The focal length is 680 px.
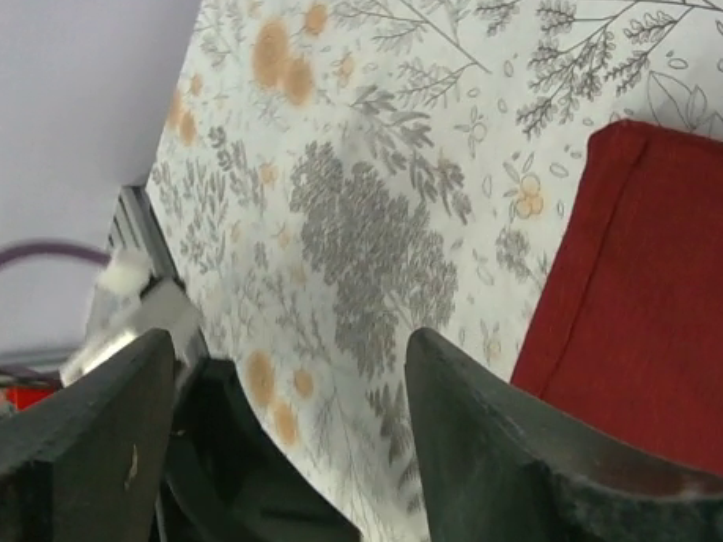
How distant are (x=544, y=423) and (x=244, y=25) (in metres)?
0.430

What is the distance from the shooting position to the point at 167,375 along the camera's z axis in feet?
0.448

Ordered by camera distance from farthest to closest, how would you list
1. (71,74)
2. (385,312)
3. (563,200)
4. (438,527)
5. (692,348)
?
(71,74), (385,312), (563,200), (692,348), (438,527)

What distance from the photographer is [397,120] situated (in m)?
0.346

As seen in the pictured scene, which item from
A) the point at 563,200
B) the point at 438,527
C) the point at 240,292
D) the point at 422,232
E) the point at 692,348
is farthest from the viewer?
the point at 240,292

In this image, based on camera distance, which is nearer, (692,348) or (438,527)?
(438,527)

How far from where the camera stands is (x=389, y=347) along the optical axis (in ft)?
1.183

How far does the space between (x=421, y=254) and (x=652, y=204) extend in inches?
4.97

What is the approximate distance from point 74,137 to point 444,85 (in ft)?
1.423

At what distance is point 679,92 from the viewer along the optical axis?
234 mm

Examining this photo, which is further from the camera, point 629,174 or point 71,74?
point 71,74

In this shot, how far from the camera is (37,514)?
6.9cm

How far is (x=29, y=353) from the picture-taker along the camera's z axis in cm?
81.8

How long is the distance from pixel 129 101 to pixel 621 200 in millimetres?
504

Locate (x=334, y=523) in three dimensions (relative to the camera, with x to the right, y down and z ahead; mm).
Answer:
(-14, 128, 347)

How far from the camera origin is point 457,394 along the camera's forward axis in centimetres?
10.6

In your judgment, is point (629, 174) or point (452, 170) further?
point (452, 170)

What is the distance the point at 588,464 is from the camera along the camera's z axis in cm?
7.6

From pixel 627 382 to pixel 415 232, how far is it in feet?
0.423

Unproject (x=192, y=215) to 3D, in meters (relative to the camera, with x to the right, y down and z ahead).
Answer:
(-0.140, -0.046, 0.554)

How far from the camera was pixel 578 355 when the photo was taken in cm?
26.1

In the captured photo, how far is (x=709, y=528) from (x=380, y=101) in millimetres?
325

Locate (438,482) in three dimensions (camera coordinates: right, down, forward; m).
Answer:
(0.013, 0.037, 0.121)
